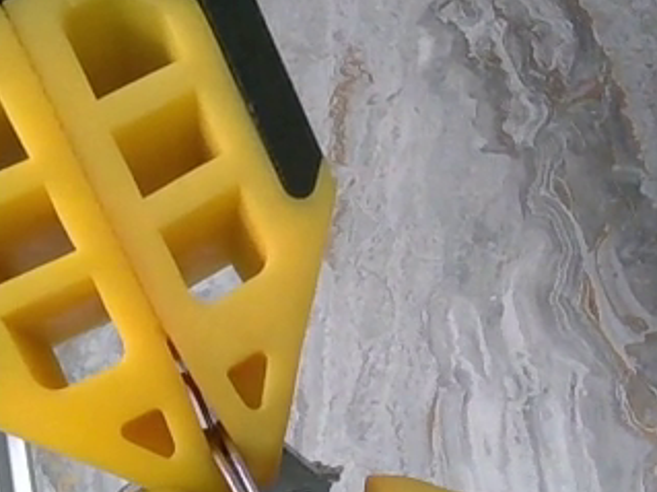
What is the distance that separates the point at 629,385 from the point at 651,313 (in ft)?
0.10

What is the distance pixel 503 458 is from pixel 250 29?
271mm

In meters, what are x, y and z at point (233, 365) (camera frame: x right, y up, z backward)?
(-0.011, -0.013, -0.091)

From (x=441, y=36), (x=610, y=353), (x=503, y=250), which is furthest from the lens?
(x=441, y=36)

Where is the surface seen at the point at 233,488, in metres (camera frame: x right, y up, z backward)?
(-0.011, -0.027, -0.091)

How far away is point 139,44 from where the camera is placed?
0.298 ft

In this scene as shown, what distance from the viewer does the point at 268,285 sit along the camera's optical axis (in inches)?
3.60

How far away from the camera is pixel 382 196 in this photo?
385 millimetres

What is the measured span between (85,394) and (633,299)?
0.965 ft

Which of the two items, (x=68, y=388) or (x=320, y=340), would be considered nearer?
(x=68, y=388)

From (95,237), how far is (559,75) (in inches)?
13.46

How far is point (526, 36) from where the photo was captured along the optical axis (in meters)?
0.40

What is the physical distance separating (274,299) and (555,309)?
0.894 feet

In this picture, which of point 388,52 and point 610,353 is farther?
point 388,52

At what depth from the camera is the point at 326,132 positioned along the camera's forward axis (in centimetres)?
40.7

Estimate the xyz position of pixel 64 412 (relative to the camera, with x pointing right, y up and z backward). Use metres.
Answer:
(-0.028, -0.018, -0.085)

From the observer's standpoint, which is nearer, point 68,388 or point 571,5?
point 68,388

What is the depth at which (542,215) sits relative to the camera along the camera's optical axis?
0.36 m

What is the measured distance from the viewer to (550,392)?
331mm

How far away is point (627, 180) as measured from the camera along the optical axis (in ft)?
1.18

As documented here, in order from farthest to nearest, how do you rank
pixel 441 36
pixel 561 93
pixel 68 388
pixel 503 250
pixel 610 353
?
pixel 441 36 > pixel 561 93 > pixel 503 250 > pixel 610 353 > pixel 68 388

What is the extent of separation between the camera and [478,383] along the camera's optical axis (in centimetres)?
33.9
